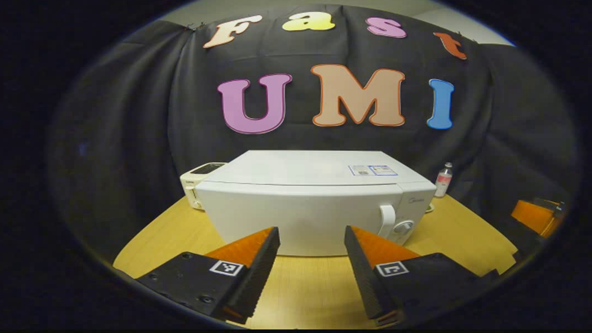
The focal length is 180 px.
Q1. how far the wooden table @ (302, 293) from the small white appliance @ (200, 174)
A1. Approximately 529 mm.

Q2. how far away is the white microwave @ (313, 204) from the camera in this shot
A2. Estimated at 252 mm.

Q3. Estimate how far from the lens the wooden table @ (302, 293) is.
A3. Close to 254 mm.

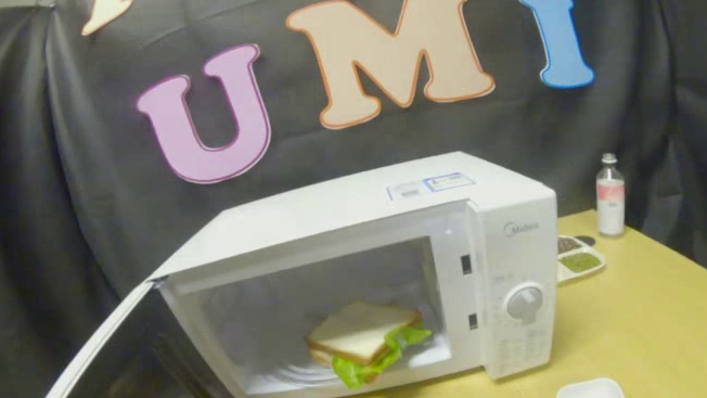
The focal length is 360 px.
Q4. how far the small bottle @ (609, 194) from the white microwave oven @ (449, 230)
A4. Approximately 486 mm.

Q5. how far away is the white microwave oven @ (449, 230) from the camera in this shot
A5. Estimated at 323 mm.

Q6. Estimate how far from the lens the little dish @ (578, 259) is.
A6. Close to 538 mm.

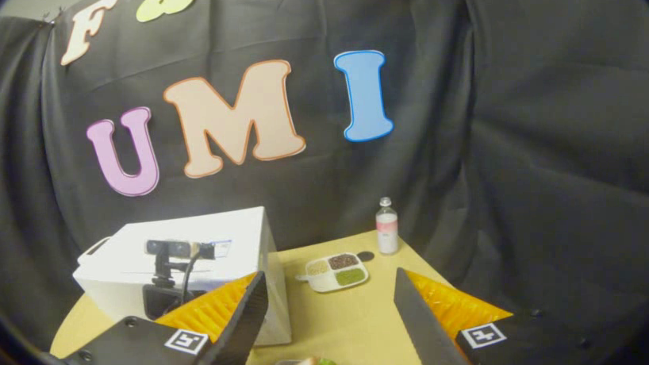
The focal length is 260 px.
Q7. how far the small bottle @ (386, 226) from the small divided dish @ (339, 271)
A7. Approximately 192 mm.

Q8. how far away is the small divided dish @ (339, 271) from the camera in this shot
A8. Estimated at 661 mm.

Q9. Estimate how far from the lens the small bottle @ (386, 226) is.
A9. Close to 680 mm.

